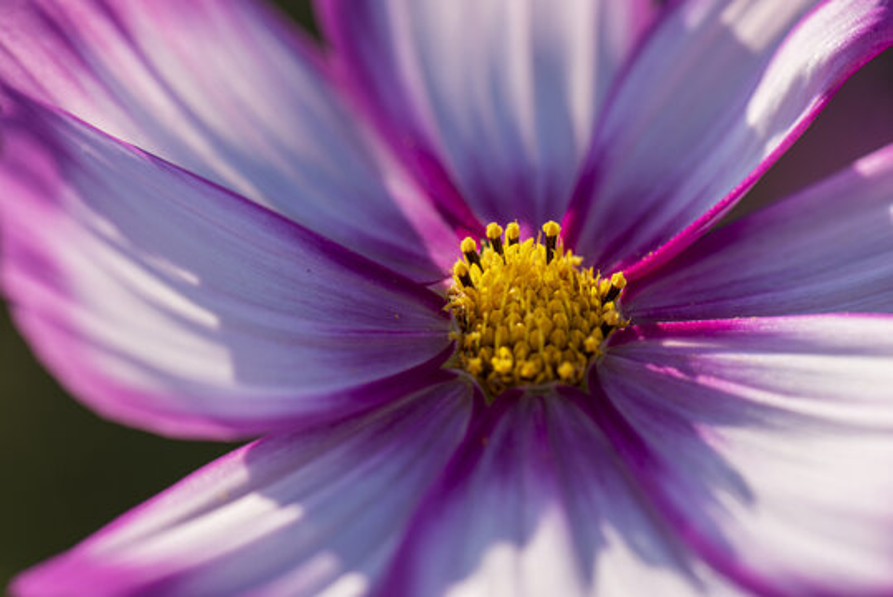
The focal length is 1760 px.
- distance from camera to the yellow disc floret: 11.9 centimetres
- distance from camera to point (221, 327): 10.6 centimetres
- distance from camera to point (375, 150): 12.7 centimetres
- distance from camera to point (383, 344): 11.5 centimetres
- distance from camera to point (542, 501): 10.6 centimetres
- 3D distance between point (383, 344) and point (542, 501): 1.7 centimetres
